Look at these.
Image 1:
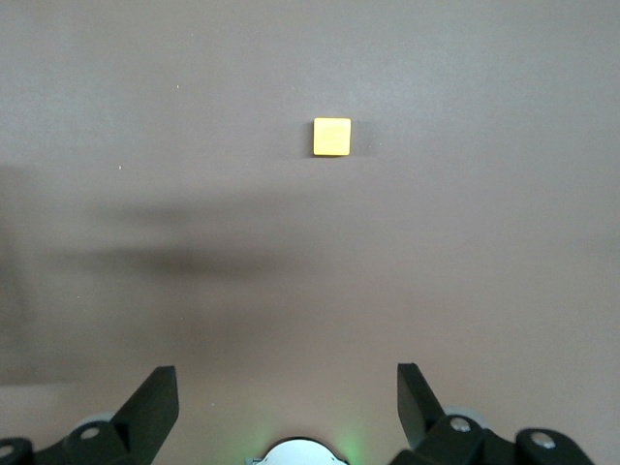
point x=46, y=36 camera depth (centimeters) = 53.9
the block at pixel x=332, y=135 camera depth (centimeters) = 52.5
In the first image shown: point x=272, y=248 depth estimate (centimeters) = 61.1
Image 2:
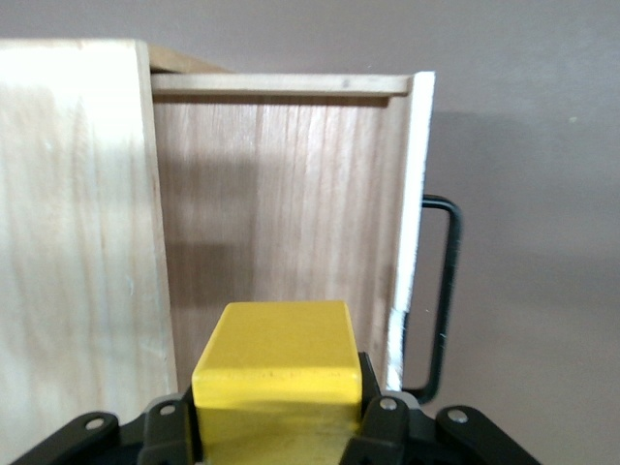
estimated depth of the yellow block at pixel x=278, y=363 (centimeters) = 11.7
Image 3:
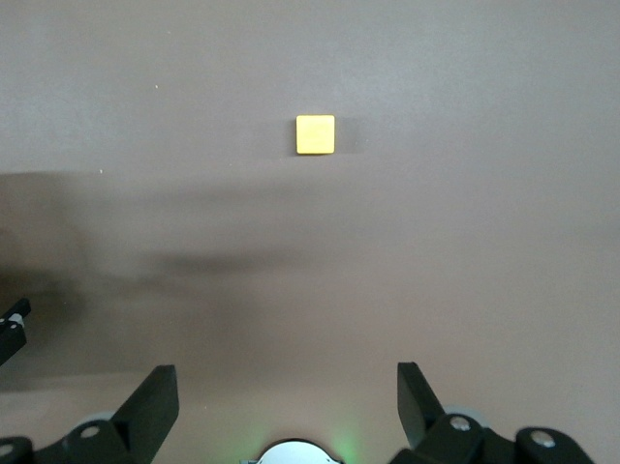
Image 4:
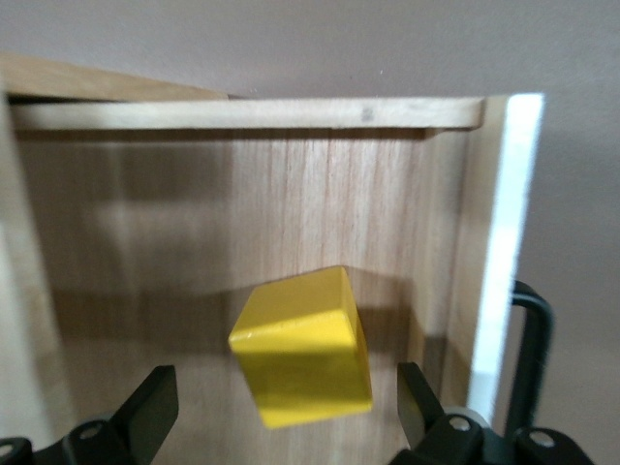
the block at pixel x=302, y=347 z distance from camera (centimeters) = 15.1
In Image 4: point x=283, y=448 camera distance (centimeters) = 22.9
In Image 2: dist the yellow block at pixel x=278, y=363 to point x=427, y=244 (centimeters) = 32.7
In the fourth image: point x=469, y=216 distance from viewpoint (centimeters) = 12.9
